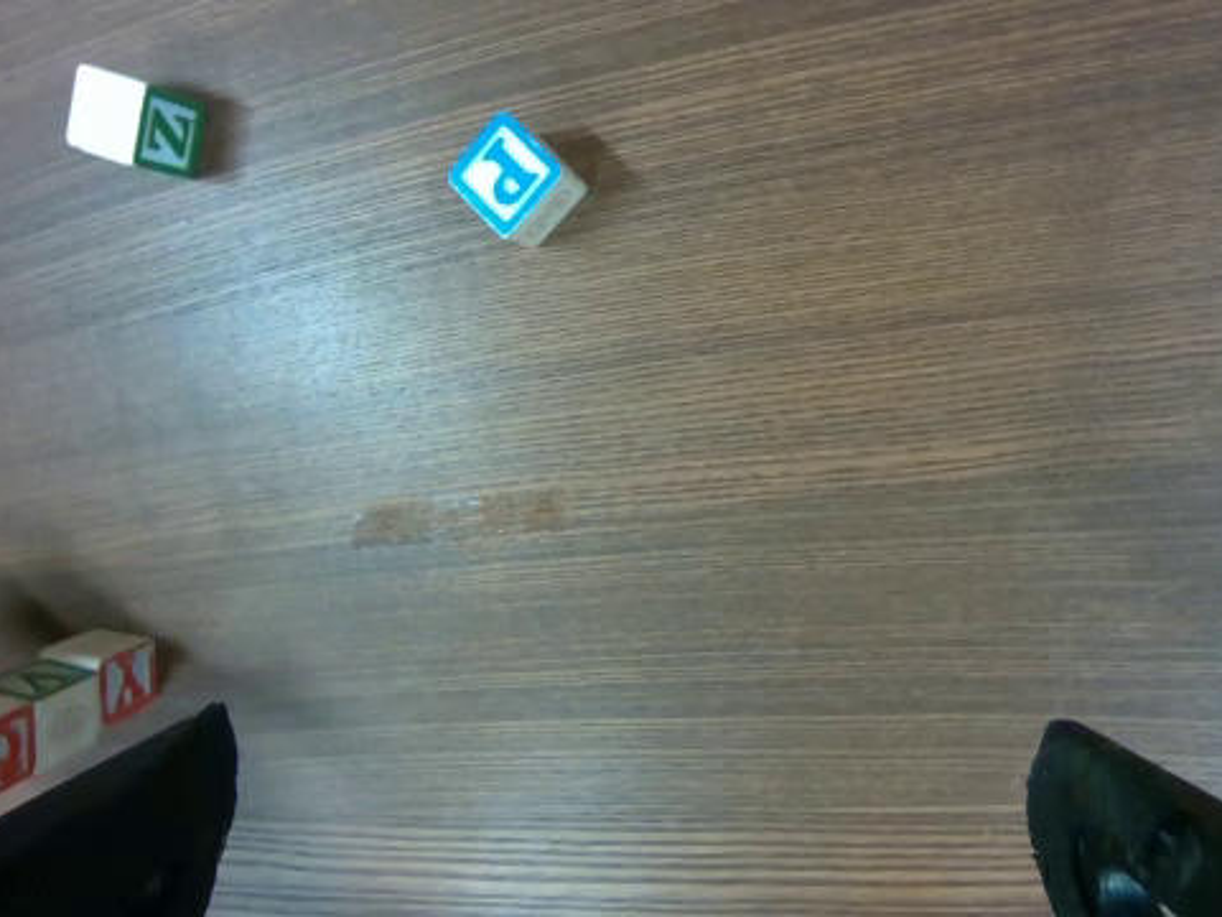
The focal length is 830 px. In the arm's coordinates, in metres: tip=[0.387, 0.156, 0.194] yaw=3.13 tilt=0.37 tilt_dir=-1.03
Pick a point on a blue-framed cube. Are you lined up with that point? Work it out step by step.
Blue-framed cube: at (515, 179)
Where the gripper would land: (752, 491)
Error right in the picture ≈ -0.076 m
Error up in the picture ≈ 0.103 m
Picture right, in the arm's axes = (cos(yaw), sin(yaw)) = (cos(3.13), sin(3.13)) = (-1.000, 0.012)
Picture up, in the arm's axes = (-sin(yaw), cos(yaw)) = (-0.012, -1.000)
Move = error right × picture right + error up × picture up = -0.076 × (-1.000, 0.012) + 0.103 × (-0.012, -1.000) = (0.075, -0.104) m
New position = tip + move = (0.387, 0.156) + (0.075, -0.104) = (0.462, 0.052) m
Length of the move = √(0.075² + (-0.104)²) = 0.128 m
Lined up (within 0.02 m)? 0.128 ≥ 0.02, so no
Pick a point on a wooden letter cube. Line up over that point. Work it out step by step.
Wooden letter cube: at (113, 653)
Where the gripper would land: (752, 491)
Error right in the picture ≈ -0.261 m
Error up in the picture ≈ -0.076 m
Picture right, in the arm's axes = (cos(yaw), sin(yaw)) = (cos(3.13), sin(3.13)) = (-1.000, 0.012)
Picture up, in the arm's axes = (-sin(yaw), cos(yaw)) = (-0.012, -1.000)
Move = error right × picture right + error up × picture up = -0.261 × (-1.000, 0.012) + (-0.076) × (-0.012, -1.000) = (0.262, 0.073) m
New position = tip + move = (0.387, 0.156) + (0.262, 0.073) = (0.649, 0.229) m
Length of the move = √(0.262² + 0.073²) = 0.272 m
Lined up before moving (within 0.02 m)? 0.272 ≥ 0.02, so no
